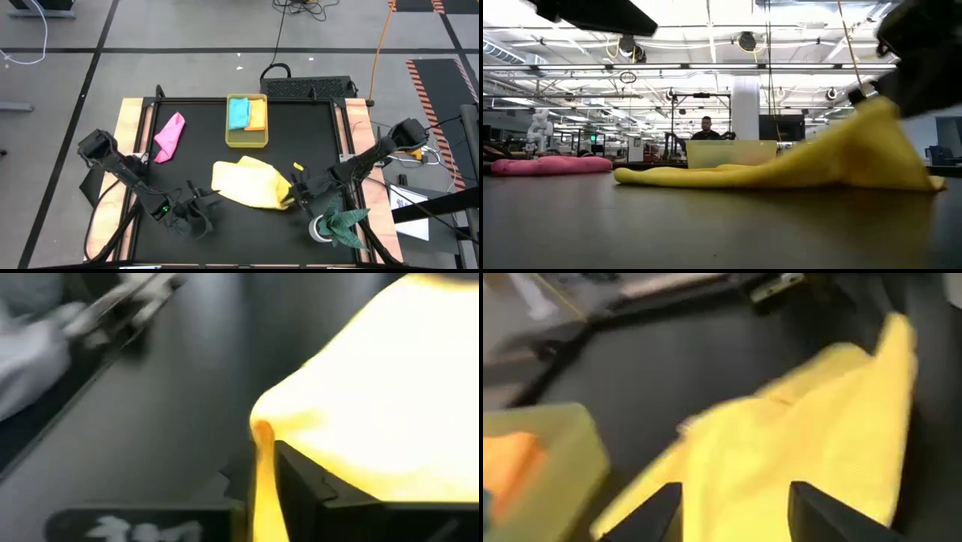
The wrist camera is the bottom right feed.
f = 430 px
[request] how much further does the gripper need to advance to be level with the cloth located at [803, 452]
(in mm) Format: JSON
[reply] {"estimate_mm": 199}
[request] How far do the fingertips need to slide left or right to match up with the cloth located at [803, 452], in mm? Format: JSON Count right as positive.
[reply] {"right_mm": 67}
